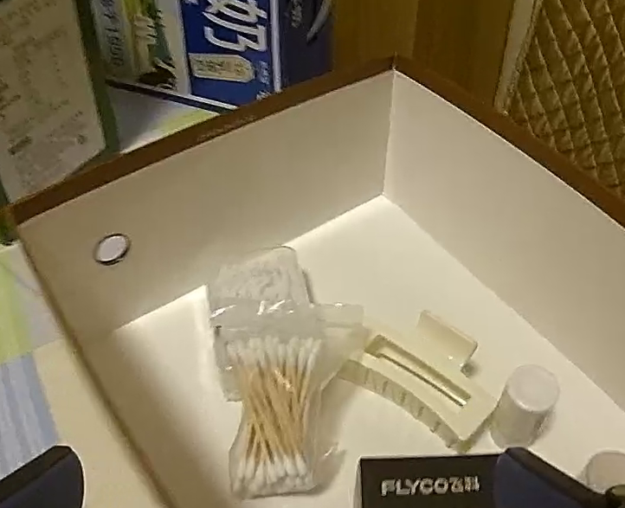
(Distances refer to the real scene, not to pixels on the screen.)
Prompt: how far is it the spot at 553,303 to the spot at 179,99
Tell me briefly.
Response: Looks like 13.8 inches.

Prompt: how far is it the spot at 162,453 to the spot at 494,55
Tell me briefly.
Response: Looks like 31.8 inches.

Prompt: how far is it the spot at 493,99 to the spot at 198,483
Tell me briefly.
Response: Looks like 32.8 inches.

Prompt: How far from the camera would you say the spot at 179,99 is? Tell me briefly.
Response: Approximately 21.1 inches.

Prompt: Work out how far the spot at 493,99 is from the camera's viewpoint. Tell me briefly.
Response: About 38.3 inches.

